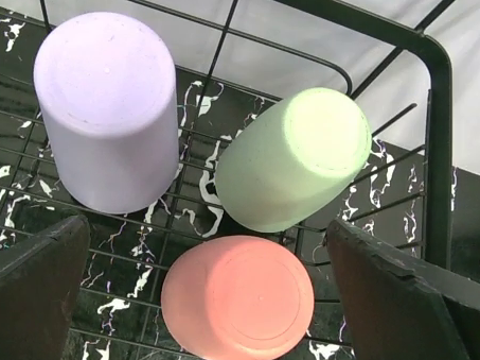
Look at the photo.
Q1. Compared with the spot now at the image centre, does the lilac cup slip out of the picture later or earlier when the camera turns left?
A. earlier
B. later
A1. B

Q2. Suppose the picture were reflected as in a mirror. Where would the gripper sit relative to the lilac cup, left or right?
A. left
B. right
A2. A

